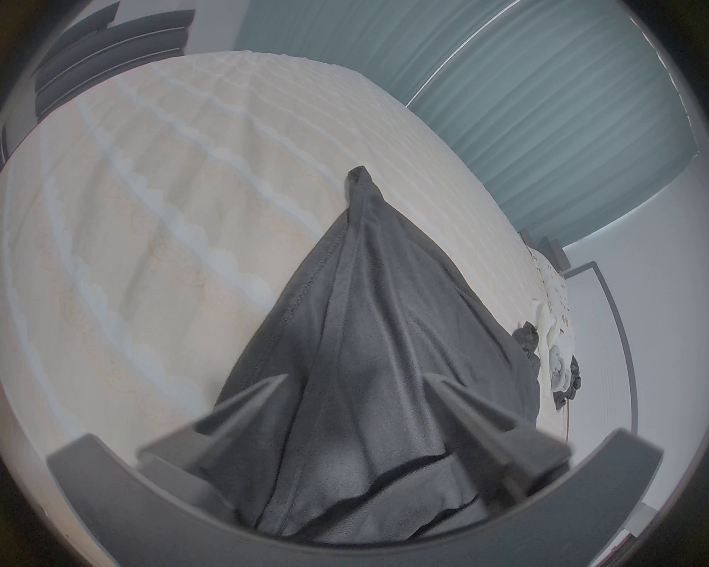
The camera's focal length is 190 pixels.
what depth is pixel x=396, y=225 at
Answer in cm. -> 20.6 cm
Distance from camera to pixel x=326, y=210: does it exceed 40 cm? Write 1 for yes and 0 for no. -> 0
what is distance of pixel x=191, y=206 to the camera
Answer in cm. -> 11.2 cm
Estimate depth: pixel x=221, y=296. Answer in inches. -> 4.2 in
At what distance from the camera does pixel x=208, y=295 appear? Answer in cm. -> 10.3 cm
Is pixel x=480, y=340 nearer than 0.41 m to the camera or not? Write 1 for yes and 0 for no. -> 1
